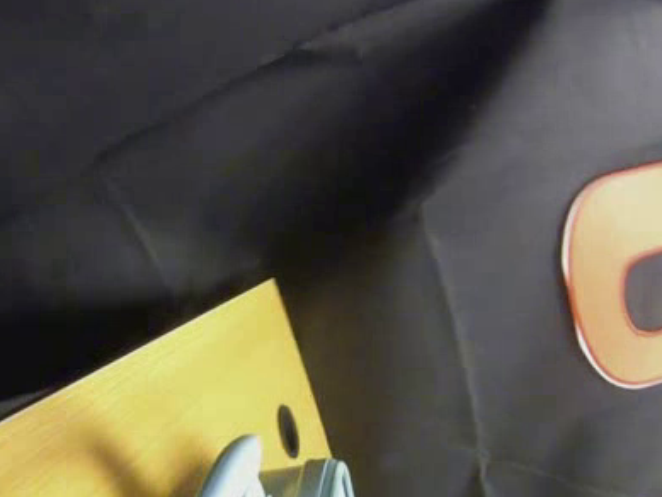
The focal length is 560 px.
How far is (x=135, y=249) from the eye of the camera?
2.074 feet

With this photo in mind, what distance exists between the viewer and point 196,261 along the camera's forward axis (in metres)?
0.65

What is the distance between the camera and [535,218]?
0.58 meters

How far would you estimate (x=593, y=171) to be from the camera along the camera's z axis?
57.4 cm

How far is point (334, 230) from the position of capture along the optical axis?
0.61 m

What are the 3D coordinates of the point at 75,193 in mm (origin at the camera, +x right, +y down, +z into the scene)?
(-292, -84, 591)

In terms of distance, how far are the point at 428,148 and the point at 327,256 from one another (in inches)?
6.95

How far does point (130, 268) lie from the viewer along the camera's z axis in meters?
0.64

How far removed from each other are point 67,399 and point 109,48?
0.42 metres

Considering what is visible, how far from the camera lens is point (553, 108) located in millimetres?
573

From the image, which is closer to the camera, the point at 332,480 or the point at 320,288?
the point at 332,480

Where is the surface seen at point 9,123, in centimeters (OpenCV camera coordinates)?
(-31.8, -16.7, 48.9)

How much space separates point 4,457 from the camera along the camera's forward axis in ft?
0.49

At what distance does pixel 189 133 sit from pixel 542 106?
1.302 ft

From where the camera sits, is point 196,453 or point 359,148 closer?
point 196,453

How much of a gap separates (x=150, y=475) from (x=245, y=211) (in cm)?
42.3

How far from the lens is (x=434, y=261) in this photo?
1.920ft

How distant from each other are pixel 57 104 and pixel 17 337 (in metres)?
0.39

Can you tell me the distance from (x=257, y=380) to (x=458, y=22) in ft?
1.62

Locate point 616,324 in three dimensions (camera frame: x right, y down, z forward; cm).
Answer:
(34.1, 7.5, 57.5)

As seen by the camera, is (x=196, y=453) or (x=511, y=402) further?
(x=511, y=402)
